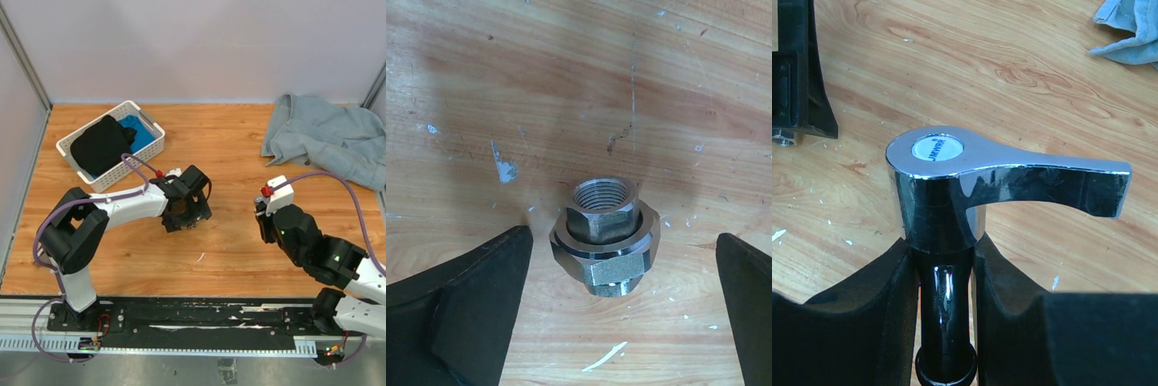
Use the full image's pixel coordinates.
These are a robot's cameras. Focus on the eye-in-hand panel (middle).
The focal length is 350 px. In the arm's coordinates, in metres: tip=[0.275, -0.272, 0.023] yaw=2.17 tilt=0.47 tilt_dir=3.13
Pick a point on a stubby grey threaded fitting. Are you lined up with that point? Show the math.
Stubby grey threaded fitting: pixel (605, 237)
Spot straight below the gripper: (622, 239)
Gap right in the image ≈ -0.011 m
Gap up in the image ≈ 0.015 m
Image right, in the arm's axes = (cos(yaw), sin(yaw)) = (cos(2.17), sin(2.17)) = (-0.564, 0.826)
Image up, in the arm's axes = (-sin(yaw), cos(yaw)) = (-0.826, -0.564)
Move = gap right × image right + gap up × image up = -0.011 × (-0.564, 0.826) + 0.015 × (-0.826, -0.564) = (-0.006, -0.018) m
Goal = tip + move = (0.275, -0.272) + (-0.006, -0.018) = (0.269, -0.290) m
Length of the move = √((-0.006)² + (-0.018)²) = 0.019 m
Lined up (within 0.02 m)? 0.019 < 0.02, so yes
